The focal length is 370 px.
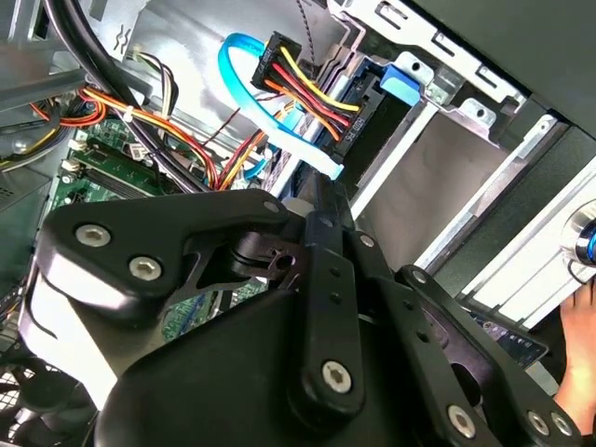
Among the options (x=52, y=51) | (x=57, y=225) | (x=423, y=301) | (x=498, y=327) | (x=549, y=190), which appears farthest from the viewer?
(x=498, y=327)

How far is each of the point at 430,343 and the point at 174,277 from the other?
0.058 metres

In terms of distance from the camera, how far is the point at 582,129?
0.146 metres

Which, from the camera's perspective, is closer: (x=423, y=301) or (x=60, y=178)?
(x=423, y=301)

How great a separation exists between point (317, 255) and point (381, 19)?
0.302 ft

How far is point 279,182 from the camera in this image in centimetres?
18.7

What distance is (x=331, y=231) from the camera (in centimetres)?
12.6

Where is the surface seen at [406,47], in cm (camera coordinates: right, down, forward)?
(4.3, -6.9, 14.5)

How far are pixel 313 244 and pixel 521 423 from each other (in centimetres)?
6.4

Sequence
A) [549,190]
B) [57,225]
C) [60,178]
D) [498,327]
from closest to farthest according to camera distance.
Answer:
[57,225], [549,190], [60,178], [498,327]

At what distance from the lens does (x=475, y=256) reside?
173 mm

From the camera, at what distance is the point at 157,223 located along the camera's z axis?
8.5 centimetres

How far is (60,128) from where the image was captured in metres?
0.292

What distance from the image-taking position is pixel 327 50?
0.928 ft

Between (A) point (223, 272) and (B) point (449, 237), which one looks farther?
(B) point (449, 237)

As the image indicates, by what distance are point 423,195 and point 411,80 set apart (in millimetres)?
116

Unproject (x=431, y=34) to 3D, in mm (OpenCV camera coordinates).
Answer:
(49, -68, 134)

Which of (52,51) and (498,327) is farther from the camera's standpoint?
(498,327)

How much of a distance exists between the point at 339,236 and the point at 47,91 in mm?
218

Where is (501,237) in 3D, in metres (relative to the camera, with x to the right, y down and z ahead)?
(0.094, 0.008, 0.168)

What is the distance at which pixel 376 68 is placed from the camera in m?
0.159

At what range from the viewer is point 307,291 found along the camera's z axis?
0.084 m

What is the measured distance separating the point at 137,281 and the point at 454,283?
0.513 ft
